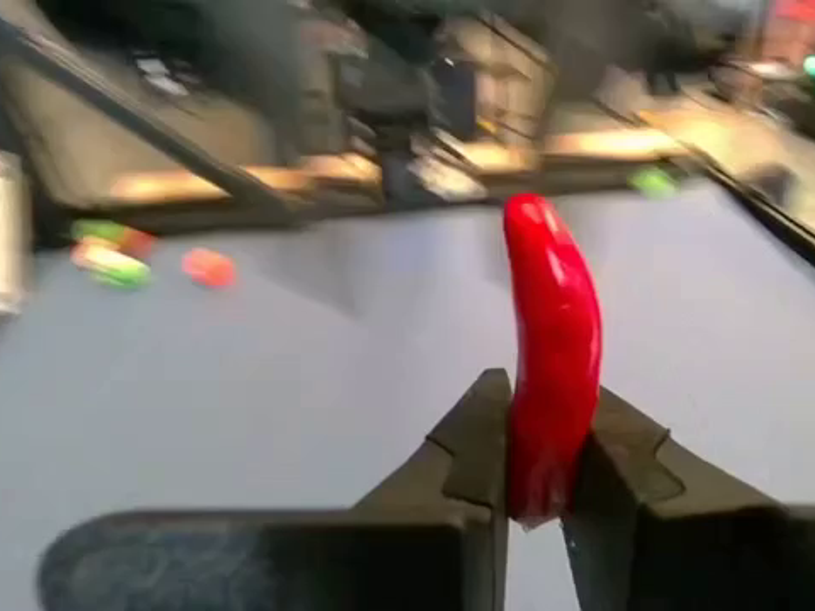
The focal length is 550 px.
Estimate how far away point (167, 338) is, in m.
0.441
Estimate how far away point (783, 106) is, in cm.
337.9
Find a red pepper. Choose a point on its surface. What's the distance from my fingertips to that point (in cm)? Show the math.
Where the fingertips would meet: at (515, 397), depth ~ 10.9 cm
Red pepper: at (559, 330), depth ~ 7.8 cm
Ahead = object depth - fingertip depth = 7.8 - 10.9 = -3.1 cm
Right of the fingertips ~ 0.3 cm
Down from the fingertips ~ -1.5 cm
Total distance = sqrt(ahead**2 + right**2 + down**2) = sqrt((-3.1)**2 + 0.3**2 + (-1.5)**2) = 3.5 cm
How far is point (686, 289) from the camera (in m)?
0.476
